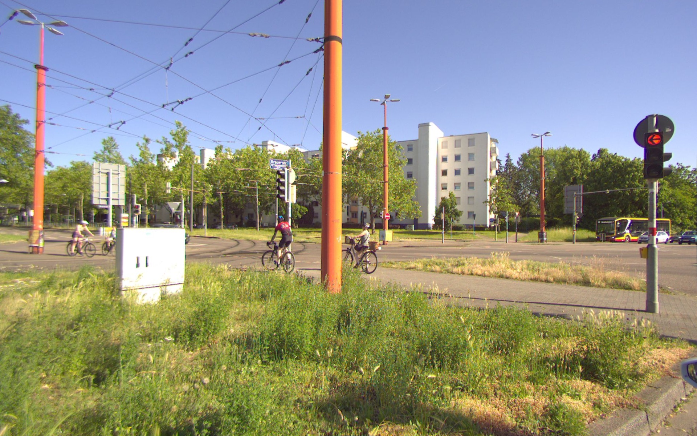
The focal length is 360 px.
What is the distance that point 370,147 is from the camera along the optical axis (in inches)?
2248

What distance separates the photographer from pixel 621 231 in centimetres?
4798

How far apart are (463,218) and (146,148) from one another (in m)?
56.2

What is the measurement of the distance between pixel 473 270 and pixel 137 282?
941 cm

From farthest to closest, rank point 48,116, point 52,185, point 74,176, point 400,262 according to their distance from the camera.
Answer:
point 52,185 > point 74,176 > point 48,116 > point 400,262

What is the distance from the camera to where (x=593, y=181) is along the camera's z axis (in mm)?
58114

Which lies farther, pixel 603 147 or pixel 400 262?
pixel 603 147

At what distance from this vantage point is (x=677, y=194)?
60.4 metres

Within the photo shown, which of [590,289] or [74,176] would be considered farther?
[74,176]

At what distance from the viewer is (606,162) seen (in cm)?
5861

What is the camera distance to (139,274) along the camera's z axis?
667cm

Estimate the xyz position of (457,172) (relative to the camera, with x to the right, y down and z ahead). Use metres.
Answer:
(21.43, -9.25, 71.82)

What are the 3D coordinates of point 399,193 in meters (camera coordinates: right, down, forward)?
(7.97, -4.23, 58.32)

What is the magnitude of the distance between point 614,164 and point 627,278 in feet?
200

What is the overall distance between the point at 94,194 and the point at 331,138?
2953 centimetres

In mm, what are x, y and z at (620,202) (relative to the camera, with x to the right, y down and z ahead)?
(43251, -2837, 57485)

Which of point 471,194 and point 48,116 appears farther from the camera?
point 471,194

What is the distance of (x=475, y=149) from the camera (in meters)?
70.3

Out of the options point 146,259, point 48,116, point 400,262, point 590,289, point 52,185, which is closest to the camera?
point 146,259

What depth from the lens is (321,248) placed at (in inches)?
300

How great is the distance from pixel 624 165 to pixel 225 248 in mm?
60725

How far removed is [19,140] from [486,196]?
247 feet

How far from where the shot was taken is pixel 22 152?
192 ft
